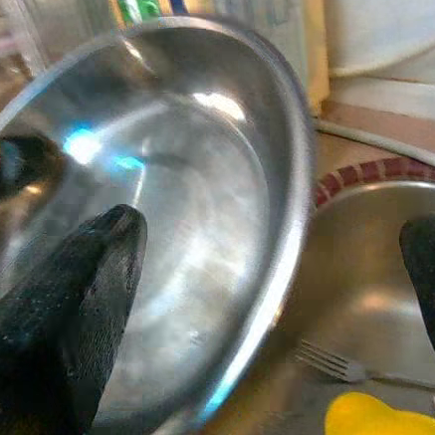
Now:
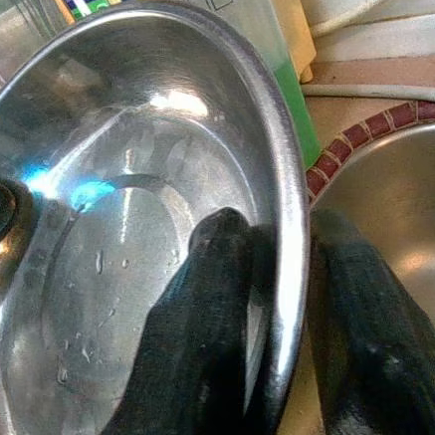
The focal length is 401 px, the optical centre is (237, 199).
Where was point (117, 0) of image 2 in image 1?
[167, 3]
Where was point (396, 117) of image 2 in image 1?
[388, 168]
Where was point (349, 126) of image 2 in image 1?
[344, 166]
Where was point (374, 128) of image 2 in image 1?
[366, 173]
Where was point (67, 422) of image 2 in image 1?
hidden
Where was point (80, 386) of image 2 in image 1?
hidden
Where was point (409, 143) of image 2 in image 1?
[393, 193]
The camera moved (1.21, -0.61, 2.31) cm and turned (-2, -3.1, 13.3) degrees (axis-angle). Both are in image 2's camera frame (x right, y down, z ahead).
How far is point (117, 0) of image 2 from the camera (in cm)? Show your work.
In image 1: (167, 3)
Lens distortion: small
With the camera's turn undone = (167, 3) rotated by (2, 3.1, -13.3) degrees = (143, 7)
Parallax in x = 143 - 117 = 26 px
Pixels from centre = 143 - 237 = -94 px
Depth = (focal length * move right - pixels from centre * move ahead) / parallax = (401 * 1.21 - (-94) * 2.31) / 26 = (485.21 - (-217.14)) / 26 = 702.35 / 26 = 27.0 cm
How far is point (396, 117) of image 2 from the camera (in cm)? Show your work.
In image 1: (388, 168)
Lens distortion: small
With the camera's turn undone = (388, 168) rotated by (2, 3.1, -13.3) degrees = (401, 116)
Parallax in x = 401 - 396 = 5 px, too small to triangulate
Estimated depth ~ 30.9 cm
